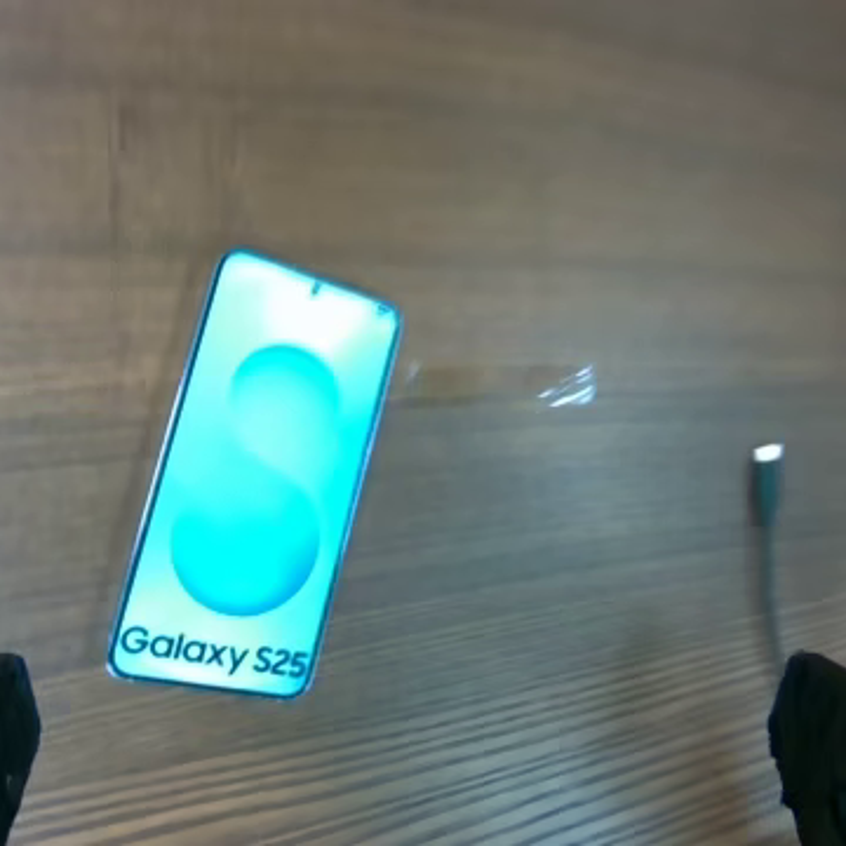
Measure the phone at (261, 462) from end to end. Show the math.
Actual size ≈ 14.5 cm
Edge pixels: (204, 684), (311, 275)
Apparent size = sqrt((311 - 204)^2 + (684 - 275)^2) = 423 px
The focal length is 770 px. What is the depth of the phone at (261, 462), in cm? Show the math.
Distance = focal length * actual size / apparent size = 770 * 14.5 / 423 = 26.4 cm
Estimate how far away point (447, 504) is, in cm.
30.2
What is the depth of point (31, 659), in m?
0.237
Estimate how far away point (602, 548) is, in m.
0.337
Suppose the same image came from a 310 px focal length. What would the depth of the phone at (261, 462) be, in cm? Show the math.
Distance = focal length * actual size / apparent size = 310 * 14.5 / 423 = 10.6 cm
